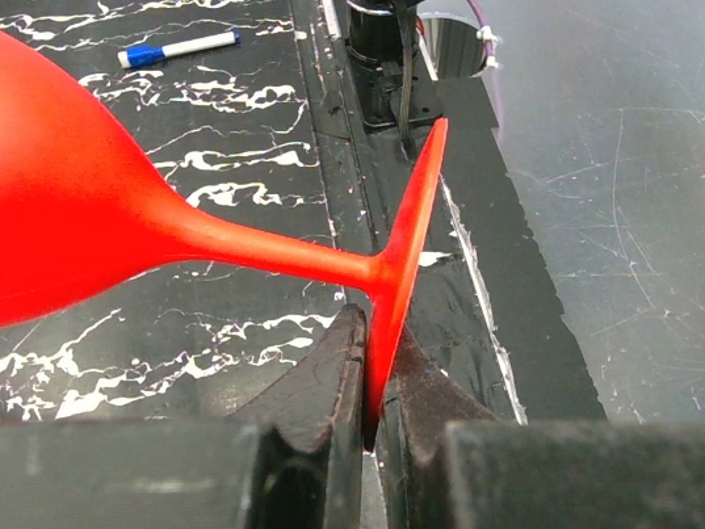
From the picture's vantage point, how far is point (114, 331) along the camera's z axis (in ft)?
1.305

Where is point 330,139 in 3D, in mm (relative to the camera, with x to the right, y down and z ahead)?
(-18, -106, 483)

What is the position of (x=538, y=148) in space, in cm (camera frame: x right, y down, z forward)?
(15.7, -9.7, 46.8)

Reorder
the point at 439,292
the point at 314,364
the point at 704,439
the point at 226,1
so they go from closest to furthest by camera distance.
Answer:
the point at 704,439
the point at 314,364
the point at 439,292
the point at 226,1

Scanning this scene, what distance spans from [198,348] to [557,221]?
0.279m

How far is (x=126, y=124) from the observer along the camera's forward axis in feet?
1.639

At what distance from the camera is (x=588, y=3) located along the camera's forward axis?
1.862 feet

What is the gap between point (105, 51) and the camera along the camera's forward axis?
54.8 cm

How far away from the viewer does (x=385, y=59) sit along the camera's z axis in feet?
1.649

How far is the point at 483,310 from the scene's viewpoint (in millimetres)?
394

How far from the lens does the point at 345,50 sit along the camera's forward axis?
1.757ft

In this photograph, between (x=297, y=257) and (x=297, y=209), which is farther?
(x=297, y=209)

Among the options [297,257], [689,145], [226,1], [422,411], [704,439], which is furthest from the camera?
[226,1]

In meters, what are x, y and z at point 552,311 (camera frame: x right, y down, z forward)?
(0.140, 0.033, 0.390)

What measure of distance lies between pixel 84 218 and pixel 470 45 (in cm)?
49.6

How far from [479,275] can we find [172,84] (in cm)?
32.9

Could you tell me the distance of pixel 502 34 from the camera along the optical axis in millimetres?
544

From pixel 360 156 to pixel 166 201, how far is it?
35.7 centimetres

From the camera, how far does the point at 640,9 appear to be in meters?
0.561

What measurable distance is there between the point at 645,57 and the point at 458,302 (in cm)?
33.2

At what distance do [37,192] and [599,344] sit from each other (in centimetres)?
35.7

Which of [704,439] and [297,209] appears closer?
[704,439]

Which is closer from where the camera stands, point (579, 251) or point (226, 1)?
point (579, 251)
